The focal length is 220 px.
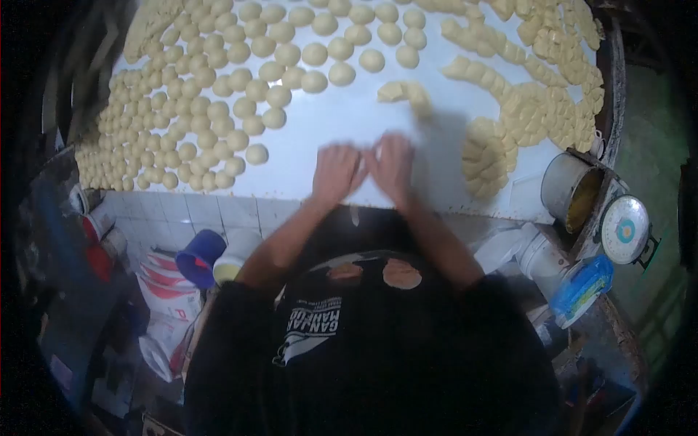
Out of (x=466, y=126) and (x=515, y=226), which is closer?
(x=466, y=126)

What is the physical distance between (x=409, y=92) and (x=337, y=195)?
25.7 centimetres

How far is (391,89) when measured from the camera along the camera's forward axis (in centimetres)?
38.0

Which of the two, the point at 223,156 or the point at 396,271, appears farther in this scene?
the point at 223,156

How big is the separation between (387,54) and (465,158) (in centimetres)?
29.4

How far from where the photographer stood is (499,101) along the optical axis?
0.394 metres

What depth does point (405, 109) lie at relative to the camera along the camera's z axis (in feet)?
1.365

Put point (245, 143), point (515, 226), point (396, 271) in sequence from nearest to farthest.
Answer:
1. point (396, 271)
2. point (245, 143)
3. point (515, 226)

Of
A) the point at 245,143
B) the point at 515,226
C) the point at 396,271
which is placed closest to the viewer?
the point at 396,271

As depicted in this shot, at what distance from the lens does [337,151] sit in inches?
16.52

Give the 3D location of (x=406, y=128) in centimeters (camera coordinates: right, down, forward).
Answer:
(10.6, -18.1, 43.6)

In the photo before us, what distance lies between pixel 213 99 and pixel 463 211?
683mm

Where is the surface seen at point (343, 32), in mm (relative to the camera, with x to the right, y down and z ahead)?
(-23, -349, 322)

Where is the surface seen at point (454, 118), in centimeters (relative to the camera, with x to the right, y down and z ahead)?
(21.9, -21.5, 43.0)

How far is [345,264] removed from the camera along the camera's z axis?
14.31 inches

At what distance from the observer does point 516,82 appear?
0.358m

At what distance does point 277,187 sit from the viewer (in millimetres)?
492

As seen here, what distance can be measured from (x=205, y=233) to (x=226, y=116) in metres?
1.424

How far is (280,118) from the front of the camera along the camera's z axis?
40.5cm

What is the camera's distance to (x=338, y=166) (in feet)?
1.396

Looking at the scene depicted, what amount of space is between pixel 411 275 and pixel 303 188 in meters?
0.307

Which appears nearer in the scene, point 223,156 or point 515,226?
point 223,156

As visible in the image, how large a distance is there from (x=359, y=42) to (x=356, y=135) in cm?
19.7
